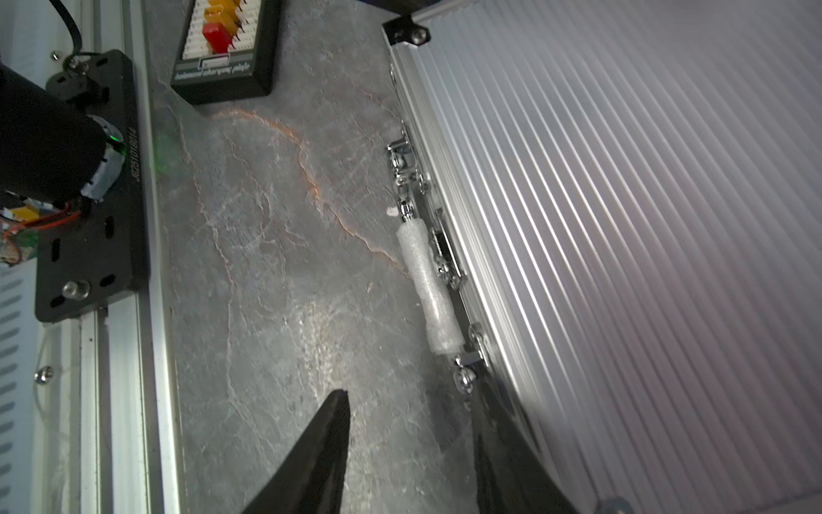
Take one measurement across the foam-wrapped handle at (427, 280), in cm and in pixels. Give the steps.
Real size ≈ 6.8 cm
Opposite edges: (410, 219), (449, 353)
Size in pixels = sqrt((449 - 410)^2 + (353 - 219)^2) = 140 px
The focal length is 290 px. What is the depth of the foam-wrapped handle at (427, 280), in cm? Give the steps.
Distance from the camera = focal length * real size / size in pixels = 290 * 6.8 / 140 = 14.1 cm
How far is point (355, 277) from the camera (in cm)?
17.1
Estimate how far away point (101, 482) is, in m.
0.161
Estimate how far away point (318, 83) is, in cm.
21.1
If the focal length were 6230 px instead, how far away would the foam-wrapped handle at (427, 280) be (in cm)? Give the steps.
Distance from the camera = focal length * real size / size in pixels = 6230 * 6.8 / 140 = 302.6 cm
